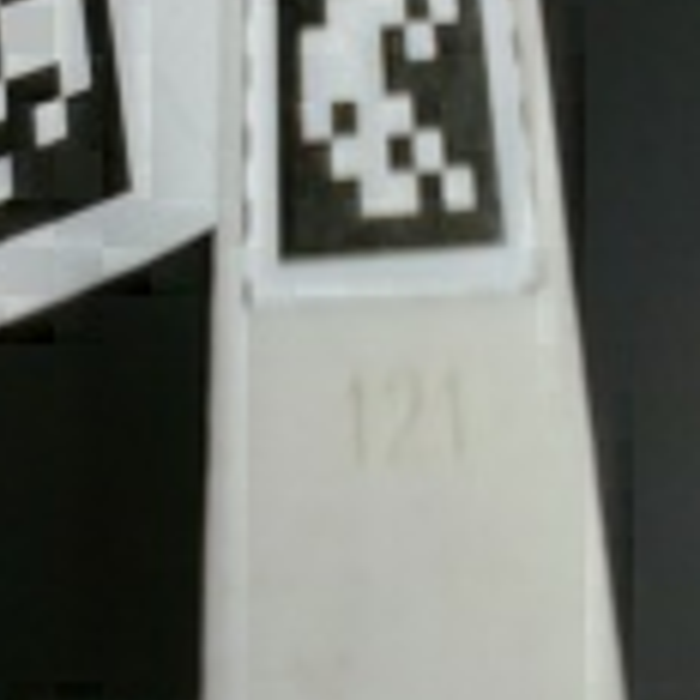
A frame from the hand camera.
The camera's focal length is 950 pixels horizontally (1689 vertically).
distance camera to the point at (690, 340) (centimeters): 18.7
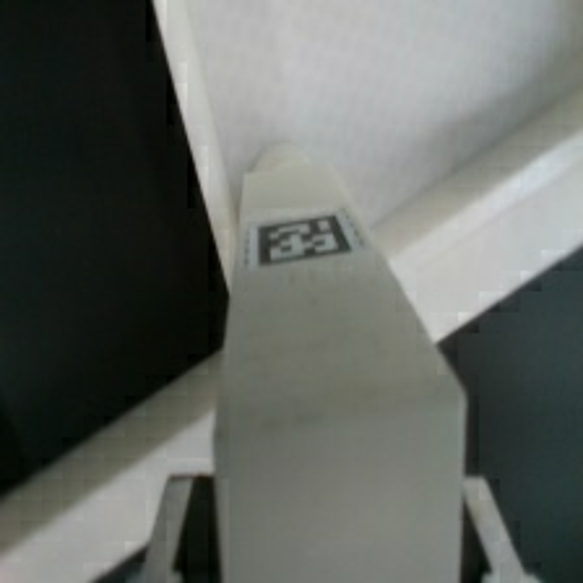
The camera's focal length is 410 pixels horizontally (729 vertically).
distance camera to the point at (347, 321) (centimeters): 7.3
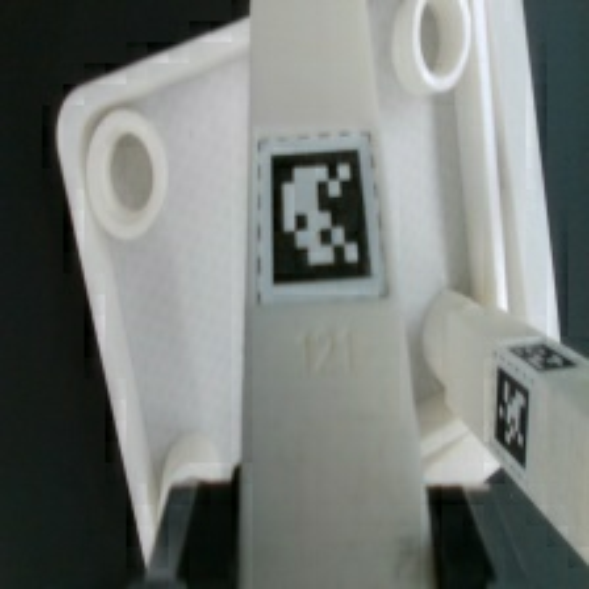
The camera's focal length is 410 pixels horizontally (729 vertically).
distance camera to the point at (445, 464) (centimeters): 24.4
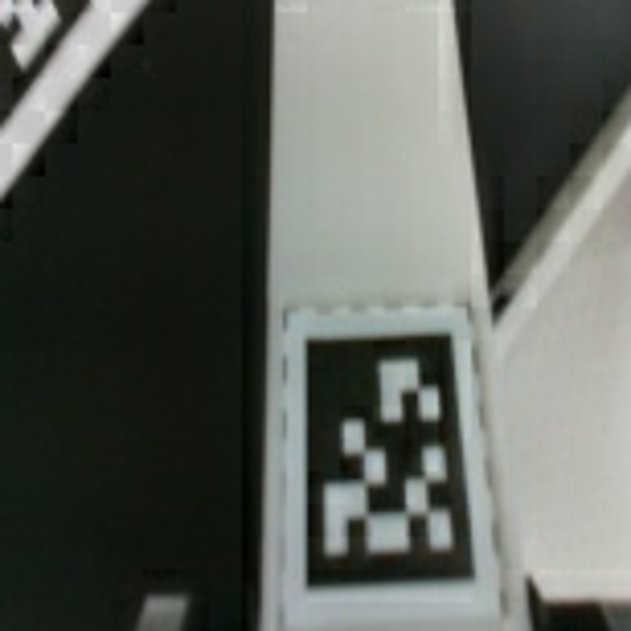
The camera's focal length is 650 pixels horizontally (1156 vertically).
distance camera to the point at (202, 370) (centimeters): 26.0
